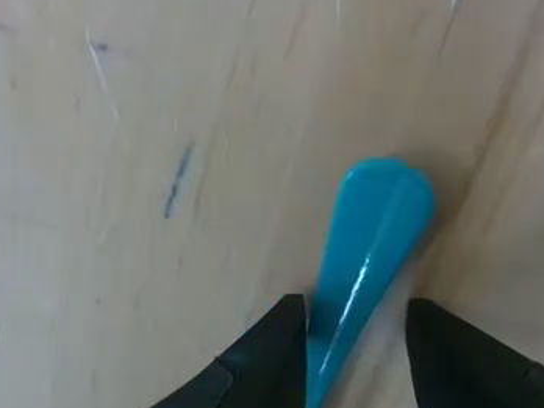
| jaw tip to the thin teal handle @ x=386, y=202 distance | 2.8 centimetres |
